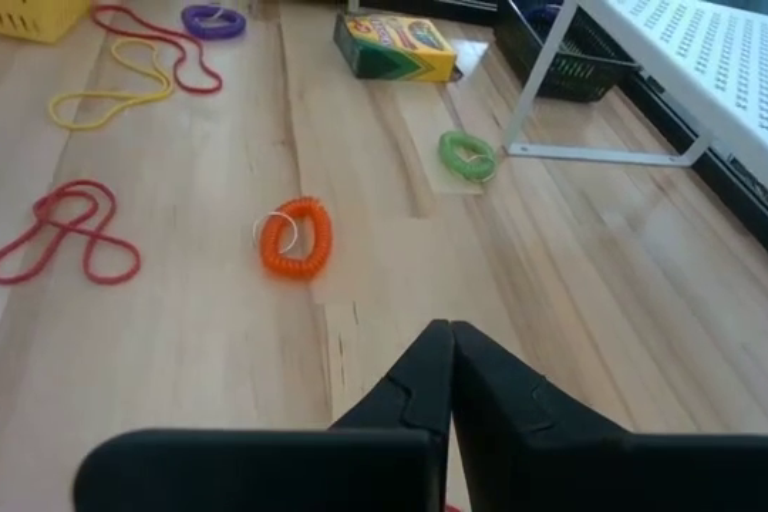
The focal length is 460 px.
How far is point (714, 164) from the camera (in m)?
0.440
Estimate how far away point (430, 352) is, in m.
0.086
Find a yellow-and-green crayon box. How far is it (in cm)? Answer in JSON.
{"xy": [396, 49], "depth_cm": 40.6}
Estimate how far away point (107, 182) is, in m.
0.267
